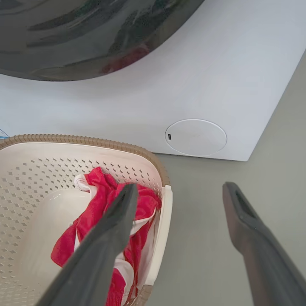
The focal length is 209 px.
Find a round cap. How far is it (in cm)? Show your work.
Location: (195, 137)
Opposite edges: (165, 138), (226, 138)
Size in pixels = 226 − 165 = 61 px
Actual size ≈ 10.4 cm
Depth = focal length × actual size ÷ size in pixels = 209 × 10.4 ÷ 61 = 35.6 cm
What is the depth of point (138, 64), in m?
0.244
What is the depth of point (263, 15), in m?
0.185
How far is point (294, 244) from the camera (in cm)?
34.8
